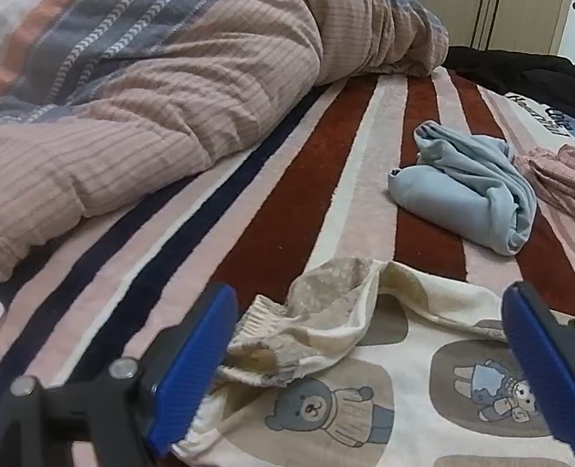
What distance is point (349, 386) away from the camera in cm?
23.5

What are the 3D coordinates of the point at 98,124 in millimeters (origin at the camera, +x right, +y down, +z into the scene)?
(-225, -115, 415)

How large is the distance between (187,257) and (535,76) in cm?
106.2

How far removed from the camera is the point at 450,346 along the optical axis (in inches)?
10.44

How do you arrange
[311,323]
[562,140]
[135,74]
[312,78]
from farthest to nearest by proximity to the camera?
1. [562,140]
2. [312,78]
3. [135,74]
4. [311,323]

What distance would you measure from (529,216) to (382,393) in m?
0.27

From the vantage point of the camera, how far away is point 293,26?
58.9 cm

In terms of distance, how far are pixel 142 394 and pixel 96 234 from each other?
1.195 ft

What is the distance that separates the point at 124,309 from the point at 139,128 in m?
0.23

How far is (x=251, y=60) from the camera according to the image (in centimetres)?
54.3

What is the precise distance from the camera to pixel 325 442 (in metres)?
0.21

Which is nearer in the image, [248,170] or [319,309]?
[319,309]

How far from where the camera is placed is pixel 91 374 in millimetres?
262

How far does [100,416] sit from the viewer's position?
67 mm

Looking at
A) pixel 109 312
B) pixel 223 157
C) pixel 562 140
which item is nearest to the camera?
pixel 109 312

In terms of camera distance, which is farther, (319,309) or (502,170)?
(502,170)

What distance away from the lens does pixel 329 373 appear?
23.9 centimetres

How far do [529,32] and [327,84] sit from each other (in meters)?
1.52

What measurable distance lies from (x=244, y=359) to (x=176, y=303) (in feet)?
0.43

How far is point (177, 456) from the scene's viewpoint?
20.9cm

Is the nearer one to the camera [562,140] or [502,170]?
[502,170]

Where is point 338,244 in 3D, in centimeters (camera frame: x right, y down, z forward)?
(5.2, 1.2, 40.4)

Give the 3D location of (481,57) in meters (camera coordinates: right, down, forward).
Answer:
(0.590, -0.544, 1.041)
